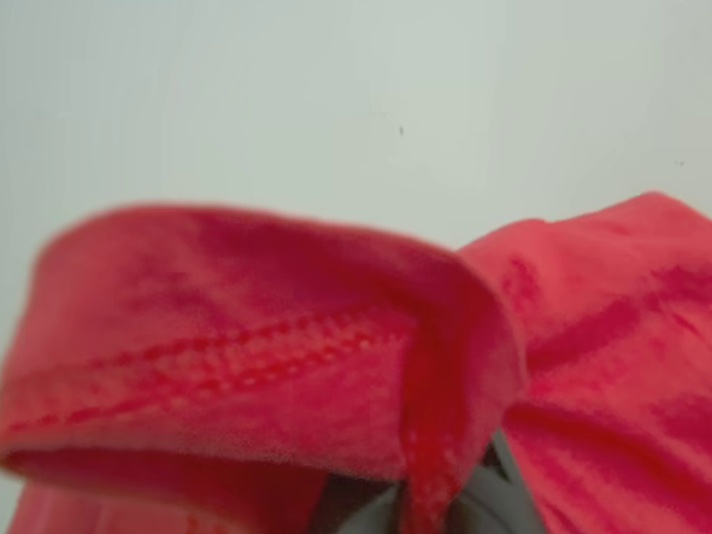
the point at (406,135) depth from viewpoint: 70.6 centimetres
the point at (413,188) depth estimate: 72.7 centimetres
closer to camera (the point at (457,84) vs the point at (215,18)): The point at (215,18)
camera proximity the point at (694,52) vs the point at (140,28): The point at (140,28)
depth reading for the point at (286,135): 63.9 centimetres
